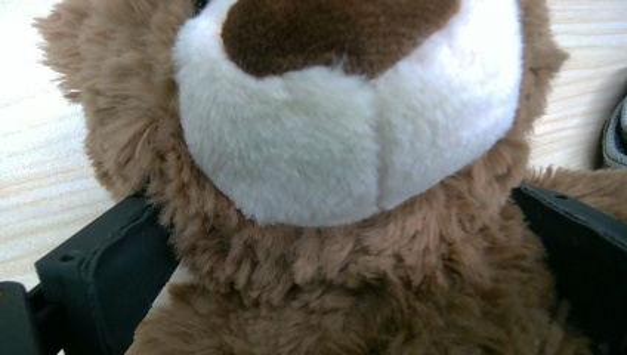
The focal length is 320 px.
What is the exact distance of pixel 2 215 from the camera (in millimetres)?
125

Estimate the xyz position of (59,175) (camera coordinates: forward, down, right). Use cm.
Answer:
(13.3, -0.1, -10.6)

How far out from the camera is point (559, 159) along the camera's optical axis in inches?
8.19

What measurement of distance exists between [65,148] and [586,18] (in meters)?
0.35

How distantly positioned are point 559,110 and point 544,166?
0.152 feet

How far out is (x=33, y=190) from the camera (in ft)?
0.42

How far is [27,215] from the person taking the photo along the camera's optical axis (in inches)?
5.00

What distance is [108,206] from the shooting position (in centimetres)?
13.5

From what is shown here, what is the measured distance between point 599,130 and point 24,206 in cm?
33.4

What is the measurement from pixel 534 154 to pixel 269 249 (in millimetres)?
200

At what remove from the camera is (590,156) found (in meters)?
0.22

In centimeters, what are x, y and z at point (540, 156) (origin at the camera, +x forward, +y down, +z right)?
(20.5, -1.4, 14.6)

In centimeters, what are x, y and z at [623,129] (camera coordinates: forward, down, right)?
(20.6, -3.1, 20.0)

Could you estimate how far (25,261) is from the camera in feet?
0.41

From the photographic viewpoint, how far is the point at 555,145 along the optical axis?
0.21 meters

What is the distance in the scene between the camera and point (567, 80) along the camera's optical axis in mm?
226
